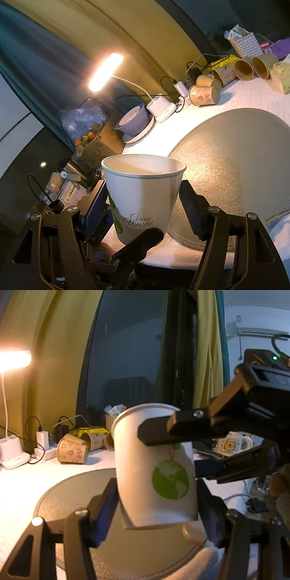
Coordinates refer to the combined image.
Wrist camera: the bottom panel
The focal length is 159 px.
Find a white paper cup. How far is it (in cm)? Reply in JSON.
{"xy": [154, 467], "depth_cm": 9.3}
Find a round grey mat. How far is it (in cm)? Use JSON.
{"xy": [74, 495], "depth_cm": 27.2}
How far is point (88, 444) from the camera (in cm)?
51.0
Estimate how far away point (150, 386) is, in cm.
115.0
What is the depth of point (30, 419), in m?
0.413
